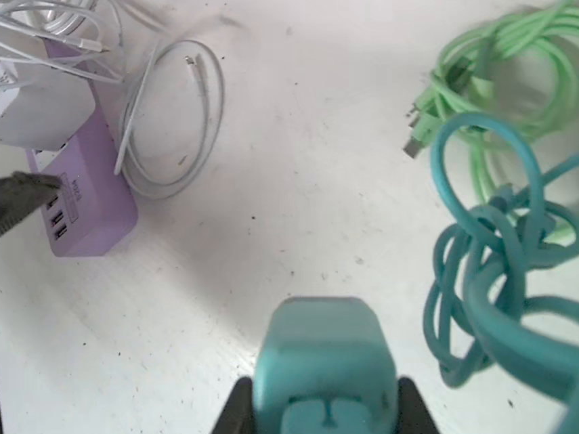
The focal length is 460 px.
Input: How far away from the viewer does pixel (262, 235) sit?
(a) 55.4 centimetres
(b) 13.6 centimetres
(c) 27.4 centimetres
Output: c
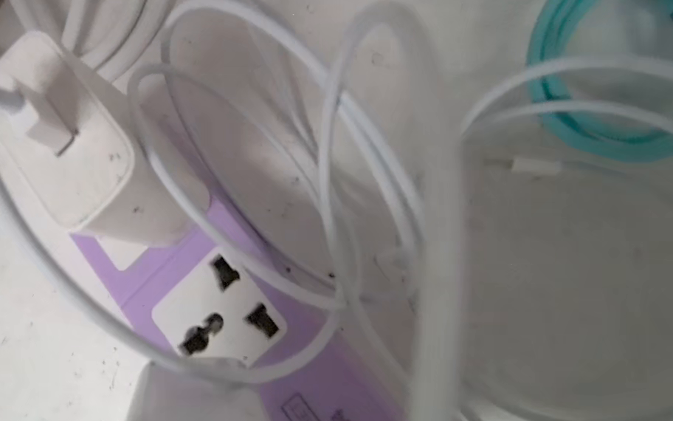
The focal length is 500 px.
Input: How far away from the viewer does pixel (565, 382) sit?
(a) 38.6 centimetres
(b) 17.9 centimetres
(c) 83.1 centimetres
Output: b
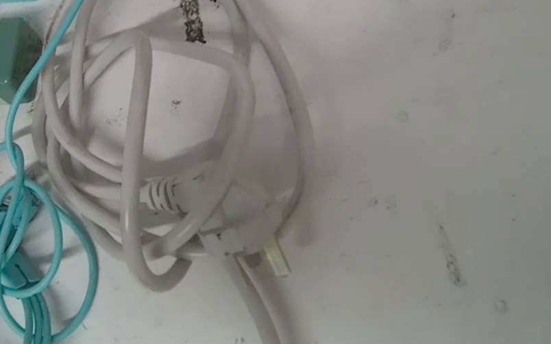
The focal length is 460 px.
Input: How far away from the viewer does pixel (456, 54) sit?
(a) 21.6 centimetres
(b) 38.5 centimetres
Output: a
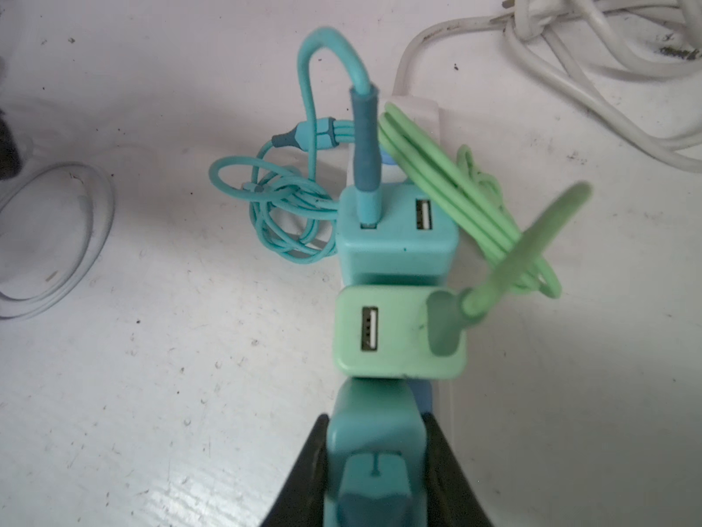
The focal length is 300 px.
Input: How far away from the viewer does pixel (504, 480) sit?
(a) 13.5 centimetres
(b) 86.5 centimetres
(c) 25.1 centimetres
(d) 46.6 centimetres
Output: a
